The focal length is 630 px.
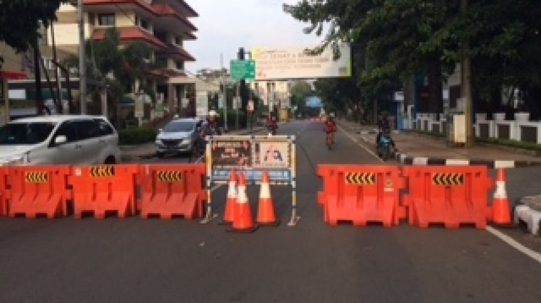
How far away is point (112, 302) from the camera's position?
5594 millimetres

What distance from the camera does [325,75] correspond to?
164 feet

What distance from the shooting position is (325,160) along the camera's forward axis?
69.9 ft

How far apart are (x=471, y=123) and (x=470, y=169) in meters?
14.9

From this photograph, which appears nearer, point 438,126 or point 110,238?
point 110,238

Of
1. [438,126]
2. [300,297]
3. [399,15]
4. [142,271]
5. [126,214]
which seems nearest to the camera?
[300,297]

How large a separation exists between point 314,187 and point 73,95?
34665mm

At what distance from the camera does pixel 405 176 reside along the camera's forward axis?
368 inches

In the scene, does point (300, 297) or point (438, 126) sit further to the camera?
point (438, 126)

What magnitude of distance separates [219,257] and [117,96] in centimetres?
3168

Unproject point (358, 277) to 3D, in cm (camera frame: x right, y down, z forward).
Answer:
(89, 127, 634)

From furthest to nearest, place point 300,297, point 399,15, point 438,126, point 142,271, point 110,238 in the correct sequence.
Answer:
point 438,126
point 399,15
point 110,238
point 142,271
point 300,297

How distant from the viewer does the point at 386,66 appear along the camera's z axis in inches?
934

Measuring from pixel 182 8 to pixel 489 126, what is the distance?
46187mm

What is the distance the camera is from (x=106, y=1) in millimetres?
51531

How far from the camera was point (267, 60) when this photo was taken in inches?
2035

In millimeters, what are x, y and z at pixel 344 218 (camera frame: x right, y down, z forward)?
(1094, 987, 9305)

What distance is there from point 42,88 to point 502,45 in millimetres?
30430

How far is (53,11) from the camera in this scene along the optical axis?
19.1 metres

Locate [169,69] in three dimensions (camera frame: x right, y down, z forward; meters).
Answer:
(-10.00, -8.12, 62.44)

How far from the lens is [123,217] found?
10219 millimetres

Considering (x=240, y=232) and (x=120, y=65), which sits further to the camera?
(x=120, y=65)

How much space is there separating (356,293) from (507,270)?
74.8 inches
